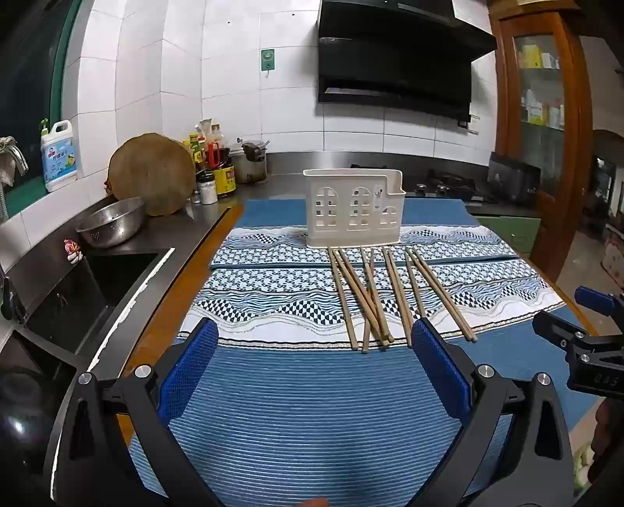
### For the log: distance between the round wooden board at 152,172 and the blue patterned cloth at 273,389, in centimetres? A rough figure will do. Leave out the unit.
79

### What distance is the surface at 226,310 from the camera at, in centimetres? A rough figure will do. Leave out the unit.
32

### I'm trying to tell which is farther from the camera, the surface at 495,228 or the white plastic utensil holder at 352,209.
surface at 495,228

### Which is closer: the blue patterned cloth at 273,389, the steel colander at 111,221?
blue patterned cloth

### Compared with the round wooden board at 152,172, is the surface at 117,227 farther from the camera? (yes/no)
no

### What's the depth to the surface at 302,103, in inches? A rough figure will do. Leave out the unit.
42

